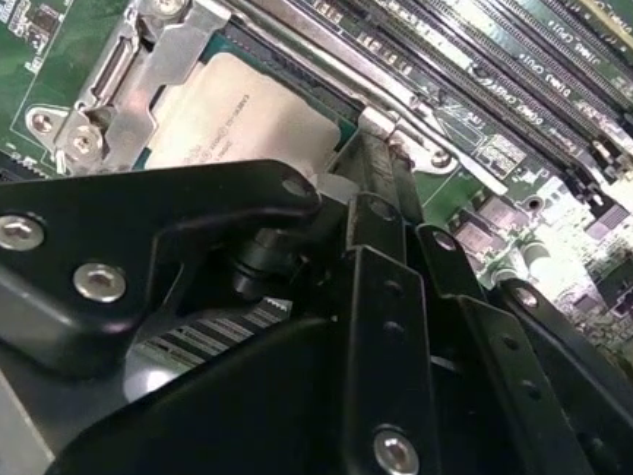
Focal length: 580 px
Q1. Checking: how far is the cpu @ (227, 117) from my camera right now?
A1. Approx. 5.8 in.

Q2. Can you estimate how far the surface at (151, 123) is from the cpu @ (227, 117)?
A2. Approx. 0.8 in.

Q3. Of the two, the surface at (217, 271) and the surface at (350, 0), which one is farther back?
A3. The surface at (350, 0).

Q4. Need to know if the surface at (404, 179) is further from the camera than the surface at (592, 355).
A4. Yes.

